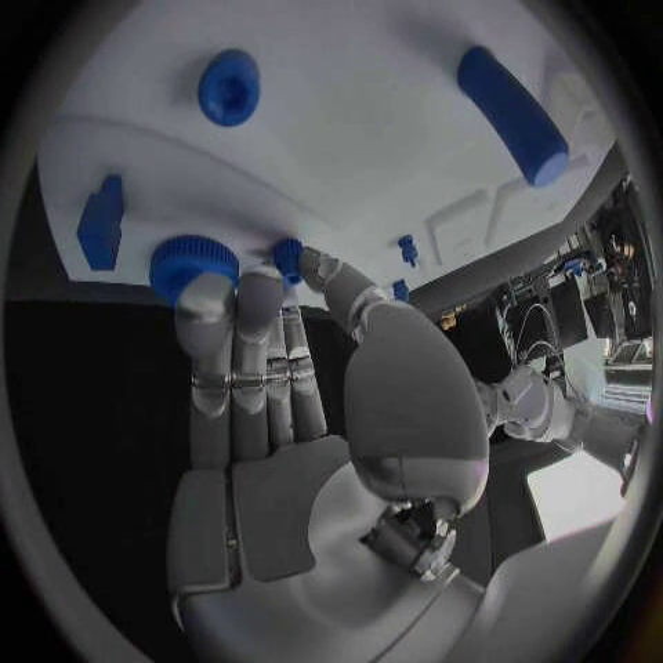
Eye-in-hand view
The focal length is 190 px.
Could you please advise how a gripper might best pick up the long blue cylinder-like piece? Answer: Grasp it around its middle
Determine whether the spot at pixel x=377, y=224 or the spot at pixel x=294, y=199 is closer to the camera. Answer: The nearer one is the spot at pixel x=294, y=199.
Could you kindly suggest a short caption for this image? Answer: Robotic hand reaching for blue parts
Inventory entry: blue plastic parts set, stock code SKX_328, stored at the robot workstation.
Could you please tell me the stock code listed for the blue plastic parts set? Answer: The stock code listed is SKX_328.
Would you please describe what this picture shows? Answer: A grey robotic hand reaches toward several blue parts on a pale surface, with cluttered equipment in the background at the right.
